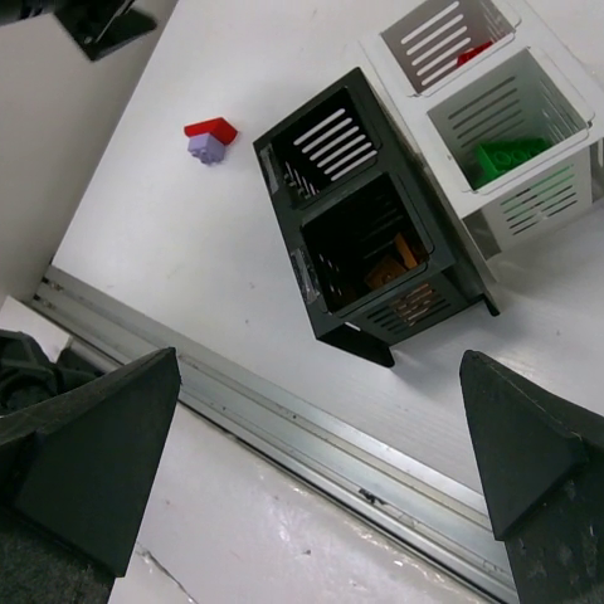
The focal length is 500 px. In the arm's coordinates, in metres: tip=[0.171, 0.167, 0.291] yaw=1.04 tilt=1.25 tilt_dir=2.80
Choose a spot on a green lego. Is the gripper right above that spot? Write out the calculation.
Green lego: pixel (497, 157)
Going straight down, the gripper lands at: (508, 427)
Error right in the image ≈ 0.026 m (as if seen from straight overhead; perspective puts the point's pixel left of the landing spot)
Error up in the image ≈ 0.194 m
Image right, in the arm's axes = (cos(yaw), sin(yaw)) = (cos(1.04), sin(1.04)) = (0.506, 0.862)
Image up, in the arm's axes = (-sin(yaw), cos(yaw)) = (-0.862, 0.506)
Move = error right × image right + error up × image up = 0.026 × (0.506, 0.862) + 0.194 × (-0.862, 0.506) = (-0.154, 0.121) m
New position = tip + move = (0.171, 0.167) + (-0.154, 0.121) = (0.017, 0.288) m
Distance to move = √((-0.154)² + 0.121²) = 0.196 m
Lined up (within 0.02 m)? 0.196 ≥ 0.02, so no
